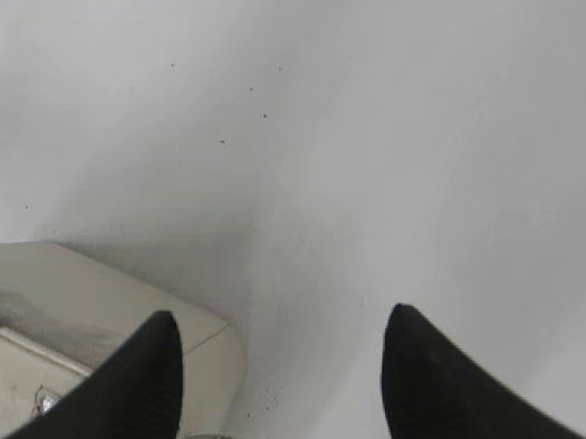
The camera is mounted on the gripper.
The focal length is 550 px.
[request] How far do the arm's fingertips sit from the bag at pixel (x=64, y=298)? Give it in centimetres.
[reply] 18.9 cm
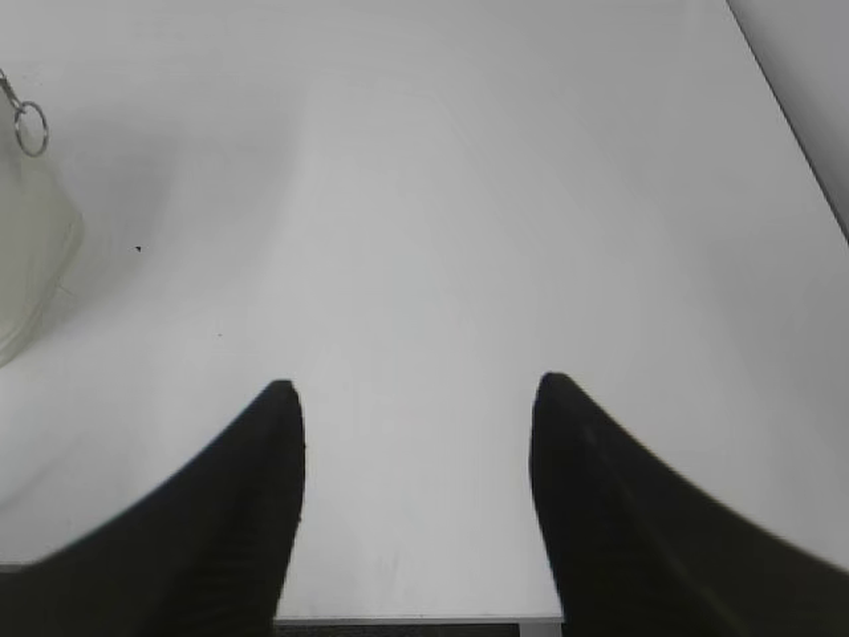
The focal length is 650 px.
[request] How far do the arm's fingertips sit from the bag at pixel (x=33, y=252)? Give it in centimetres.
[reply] 32.5 cm
